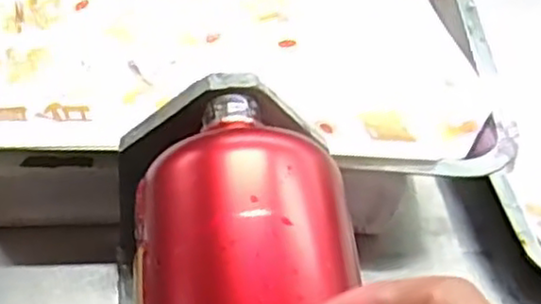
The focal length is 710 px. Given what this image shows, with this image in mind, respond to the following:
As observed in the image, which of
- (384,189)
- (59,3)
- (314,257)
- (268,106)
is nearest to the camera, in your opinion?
(314,257)

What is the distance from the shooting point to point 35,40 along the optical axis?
0.43 metres

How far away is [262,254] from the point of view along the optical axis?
0.850 ft

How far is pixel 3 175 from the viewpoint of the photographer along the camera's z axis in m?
0.36

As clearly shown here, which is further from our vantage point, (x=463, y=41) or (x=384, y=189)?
(x=463, y=41)

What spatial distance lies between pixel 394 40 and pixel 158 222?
252 mm

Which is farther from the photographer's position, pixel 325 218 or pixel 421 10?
pixel 421 10

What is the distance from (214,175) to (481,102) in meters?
0.20

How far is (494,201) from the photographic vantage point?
17.15 inches

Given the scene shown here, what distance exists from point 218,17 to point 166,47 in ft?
0.16

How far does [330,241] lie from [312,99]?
164 mm

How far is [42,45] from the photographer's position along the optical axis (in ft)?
1.39

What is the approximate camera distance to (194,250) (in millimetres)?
259

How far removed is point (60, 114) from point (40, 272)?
8.8 centimetres

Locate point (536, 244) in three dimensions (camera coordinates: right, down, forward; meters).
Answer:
(0.144, 0.052, 0.414)

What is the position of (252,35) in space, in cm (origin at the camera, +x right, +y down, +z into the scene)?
(-1.3, -7.3, 45.8)

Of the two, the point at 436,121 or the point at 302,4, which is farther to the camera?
the point at 302,4

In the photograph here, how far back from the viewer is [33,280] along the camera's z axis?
372mm

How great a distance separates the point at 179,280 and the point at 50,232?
0.16m

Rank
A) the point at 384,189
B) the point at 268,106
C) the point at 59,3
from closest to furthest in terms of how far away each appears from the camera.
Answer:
the point at 268,106 < the point at 384,189 < the point at 59,3

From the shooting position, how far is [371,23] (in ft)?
1.58

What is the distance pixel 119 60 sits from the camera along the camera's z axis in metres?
0.42

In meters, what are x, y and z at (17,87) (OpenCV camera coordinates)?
(-0.145, -0.038, 0.394)
